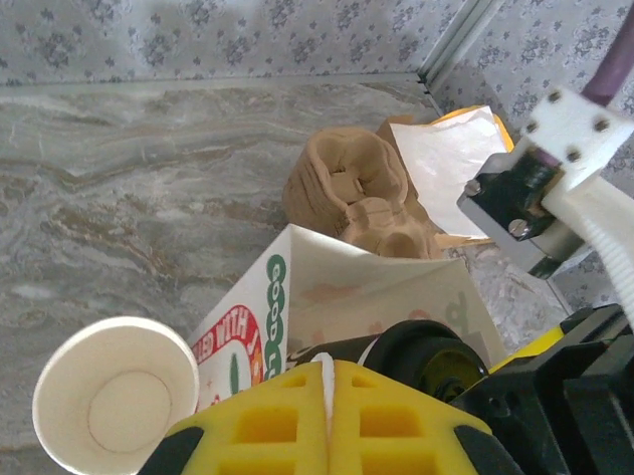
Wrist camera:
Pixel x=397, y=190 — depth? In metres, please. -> 0.423 m
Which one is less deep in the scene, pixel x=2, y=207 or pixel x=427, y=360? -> Pixel x=427, y=360
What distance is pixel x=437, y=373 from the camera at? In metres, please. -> 0.173 m
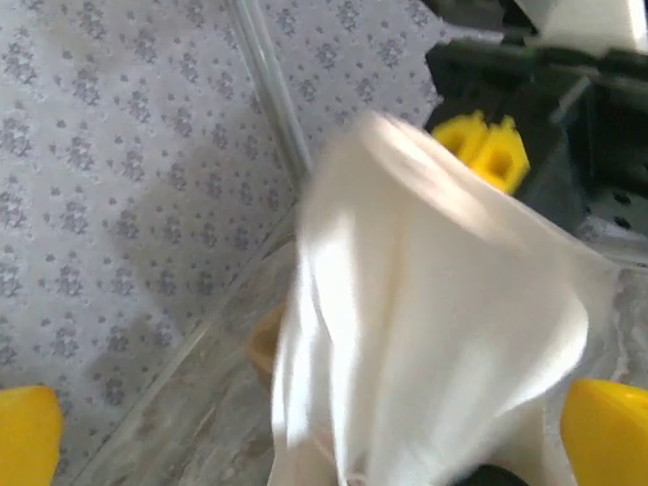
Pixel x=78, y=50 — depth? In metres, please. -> 0.620 m
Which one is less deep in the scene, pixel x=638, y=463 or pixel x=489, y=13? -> Pixel x=638, y=463
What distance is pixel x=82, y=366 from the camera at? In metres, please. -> 0.710 m
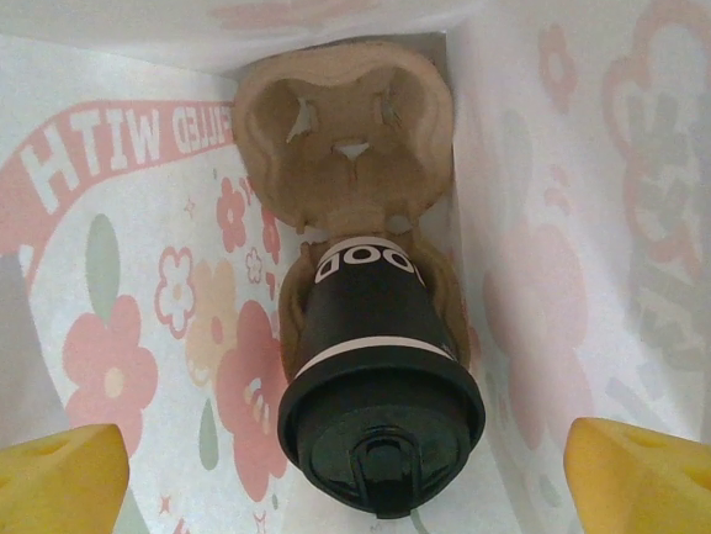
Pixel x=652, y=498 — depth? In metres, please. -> 0.071 m
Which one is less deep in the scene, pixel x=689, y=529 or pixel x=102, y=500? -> Pixel x=689, y=529
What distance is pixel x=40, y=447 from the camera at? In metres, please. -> 0.079 m
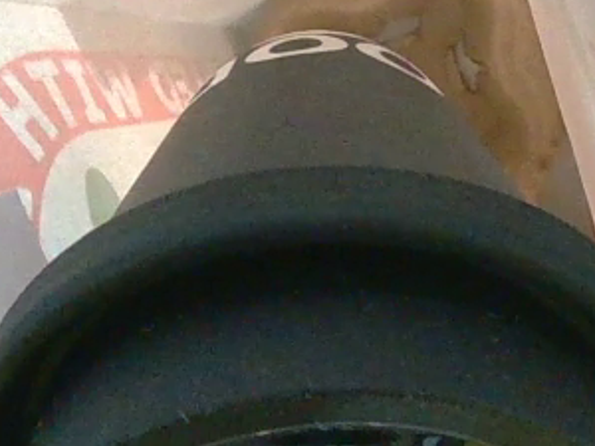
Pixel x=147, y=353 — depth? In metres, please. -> 0.070 m
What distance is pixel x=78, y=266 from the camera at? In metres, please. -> 0.073 m
